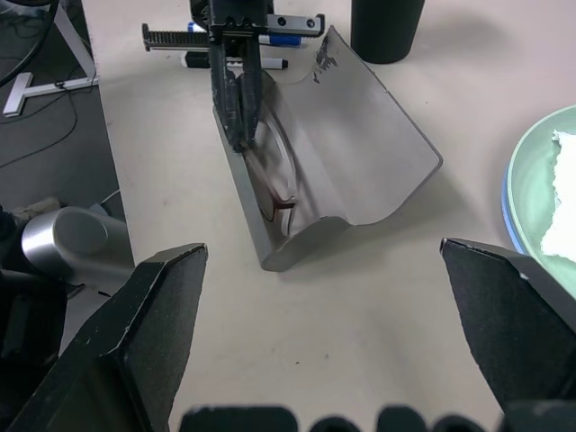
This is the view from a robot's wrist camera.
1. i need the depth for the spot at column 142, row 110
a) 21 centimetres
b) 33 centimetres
b) 33 centimetres
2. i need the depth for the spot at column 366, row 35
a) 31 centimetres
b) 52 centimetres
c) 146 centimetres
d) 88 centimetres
a) 31 centimetres
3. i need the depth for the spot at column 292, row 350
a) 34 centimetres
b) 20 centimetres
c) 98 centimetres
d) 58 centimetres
b) 20 centimetres
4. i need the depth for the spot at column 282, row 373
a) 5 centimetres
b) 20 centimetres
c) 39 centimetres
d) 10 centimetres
b) 20 centimetres
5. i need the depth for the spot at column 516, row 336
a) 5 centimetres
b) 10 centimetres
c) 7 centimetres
c) 7 centimetres
